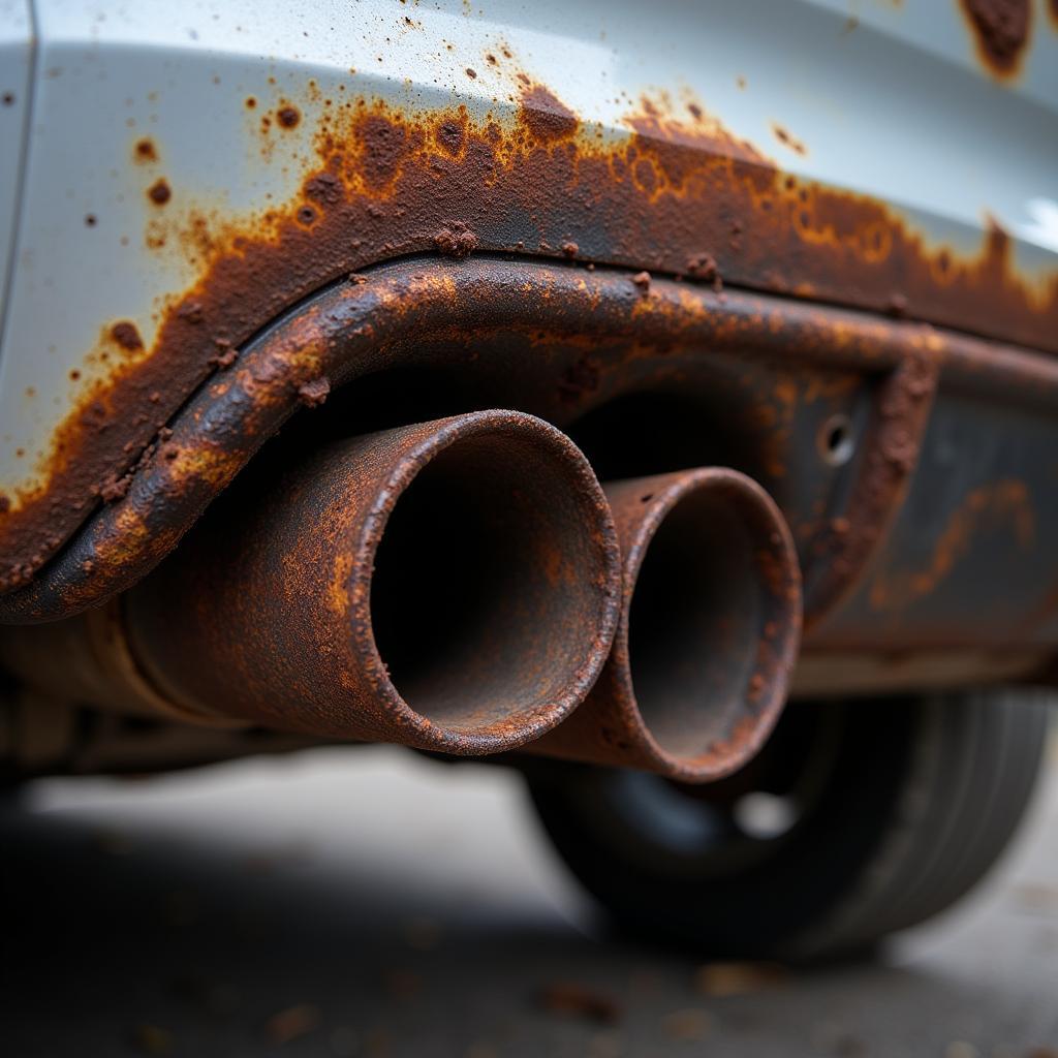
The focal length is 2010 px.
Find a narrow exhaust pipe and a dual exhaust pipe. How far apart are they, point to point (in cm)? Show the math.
Narrow exhaust pipe: at (693, 630), depth ~ 58.3 cm
Dual exhaust pipe: at (484, 602), depth ~ 54.8 cm
Gap across the image ~ 6.1 cm
Depth gap = 58.3 - 54.8 = 3.5 cm
Straight-line distance = sqrt(gap across the image**2 + depth gap**2) = sqrt(6.1**2 + 3.5**2) = 7.0 cm
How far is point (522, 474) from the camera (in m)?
0.515
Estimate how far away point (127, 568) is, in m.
0.484
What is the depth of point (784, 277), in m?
0.554
